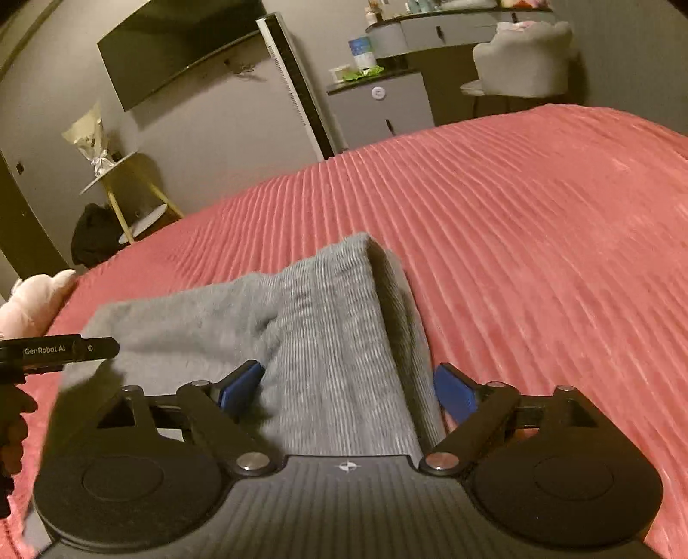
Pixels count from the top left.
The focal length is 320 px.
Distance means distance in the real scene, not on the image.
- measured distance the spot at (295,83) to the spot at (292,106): 34 cm
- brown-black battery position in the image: not in view
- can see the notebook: no
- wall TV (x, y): (172,52)
